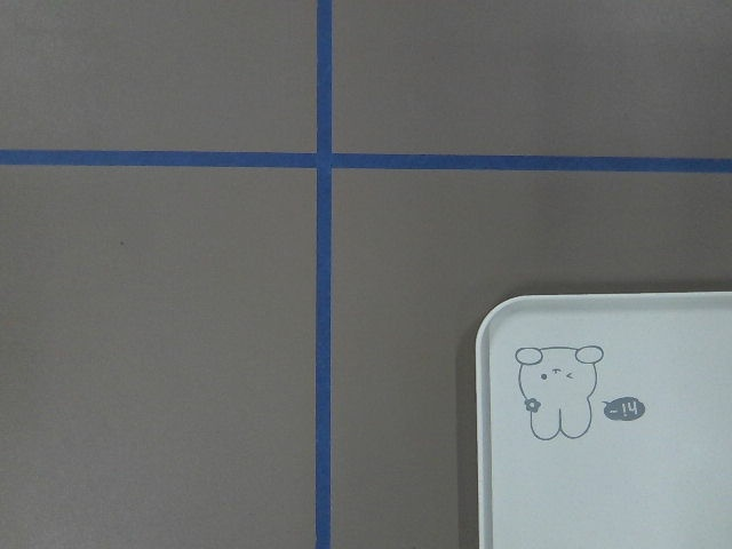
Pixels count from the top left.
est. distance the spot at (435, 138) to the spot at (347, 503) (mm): 254
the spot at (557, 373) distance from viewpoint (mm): 361
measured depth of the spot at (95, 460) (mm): 357
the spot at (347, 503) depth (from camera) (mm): 360
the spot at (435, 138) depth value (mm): 360
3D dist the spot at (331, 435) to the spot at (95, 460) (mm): 159
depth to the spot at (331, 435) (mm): 360
